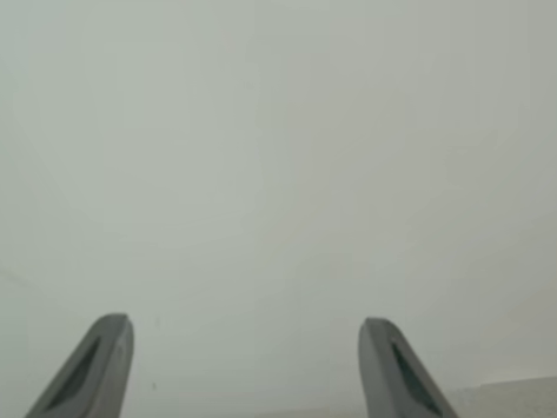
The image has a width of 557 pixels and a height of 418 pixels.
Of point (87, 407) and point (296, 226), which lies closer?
point (87, 407)

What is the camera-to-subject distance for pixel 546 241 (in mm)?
604

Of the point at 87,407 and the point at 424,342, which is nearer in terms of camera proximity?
the point at 87,407

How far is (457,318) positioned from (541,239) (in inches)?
4.61

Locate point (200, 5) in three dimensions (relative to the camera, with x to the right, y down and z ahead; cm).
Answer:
(-7.2, -18.5, 54.0)

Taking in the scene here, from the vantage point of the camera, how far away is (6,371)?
2.087 feet

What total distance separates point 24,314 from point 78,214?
13.6cm

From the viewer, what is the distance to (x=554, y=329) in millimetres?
629

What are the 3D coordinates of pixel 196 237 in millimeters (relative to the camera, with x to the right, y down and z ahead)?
(-86, 30, 596)

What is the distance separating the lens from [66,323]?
2.034ft

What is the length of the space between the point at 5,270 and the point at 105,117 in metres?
0.202

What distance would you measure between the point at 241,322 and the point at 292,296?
62mm

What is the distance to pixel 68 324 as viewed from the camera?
0.619 meters

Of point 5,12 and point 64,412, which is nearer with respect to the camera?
point 64,412

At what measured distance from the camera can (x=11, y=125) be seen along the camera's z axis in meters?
0.565

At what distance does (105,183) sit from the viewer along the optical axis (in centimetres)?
58.1

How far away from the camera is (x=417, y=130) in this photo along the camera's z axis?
0.570 m

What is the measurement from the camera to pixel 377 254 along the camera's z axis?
60.3 centimetres

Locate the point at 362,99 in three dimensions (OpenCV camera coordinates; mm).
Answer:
(79, -103, 563)

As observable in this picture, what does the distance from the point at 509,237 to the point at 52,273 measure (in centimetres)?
47.9

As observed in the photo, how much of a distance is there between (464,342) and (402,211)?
0.547 feet
